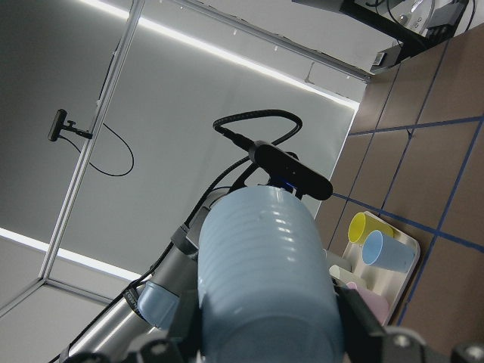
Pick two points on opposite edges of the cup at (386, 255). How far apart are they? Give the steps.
Real size ~ 6.4 cm
Endpoints: (381, 267), (395, 239)
Size in pixels = sqrt((395 - 381)**2 + (267 - 239)**2) = 31 px
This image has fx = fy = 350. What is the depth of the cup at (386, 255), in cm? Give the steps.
Distance from the camera = focal length * real size / size in pixels = 350 * 6.4 / 31 = 72.3 cm
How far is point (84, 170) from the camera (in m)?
1.391
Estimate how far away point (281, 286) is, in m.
0.128
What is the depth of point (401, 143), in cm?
95.2
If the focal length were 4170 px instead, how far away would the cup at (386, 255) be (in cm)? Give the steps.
Distance from the camera = focal length * real size / size in pixels = 4170 * 6.4 / 31 = 860.9 cm
